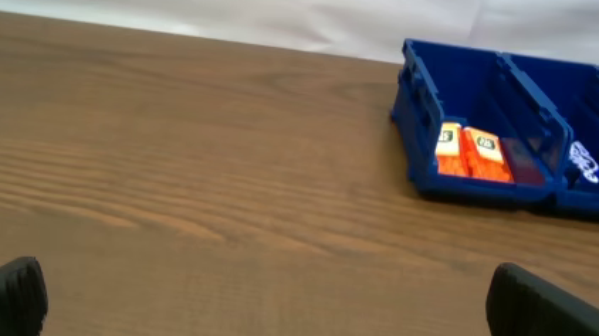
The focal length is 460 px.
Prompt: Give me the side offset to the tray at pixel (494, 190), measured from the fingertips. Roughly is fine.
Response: 175 millimeters right

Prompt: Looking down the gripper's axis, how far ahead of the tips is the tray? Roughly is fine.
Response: 244 millimeters

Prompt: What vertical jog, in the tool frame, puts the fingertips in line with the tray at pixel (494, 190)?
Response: 139 millimeters down

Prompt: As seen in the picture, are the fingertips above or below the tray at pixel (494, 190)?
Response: below

